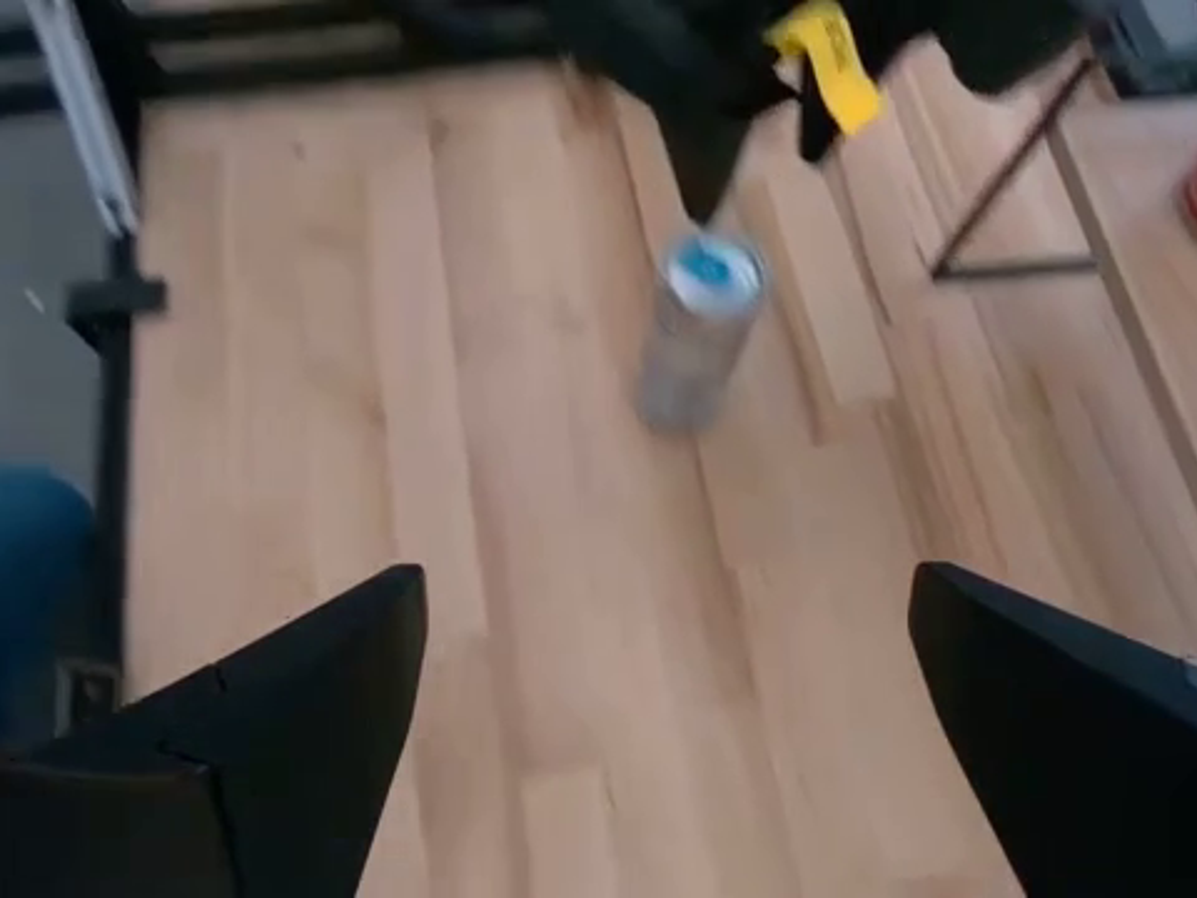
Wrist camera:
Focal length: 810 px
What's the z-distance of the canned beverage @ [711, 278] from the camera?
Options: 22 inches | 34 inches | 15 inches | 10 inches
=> 15 inches
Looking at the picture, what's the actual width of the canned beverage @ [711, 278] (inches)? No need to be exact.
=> 2 inches
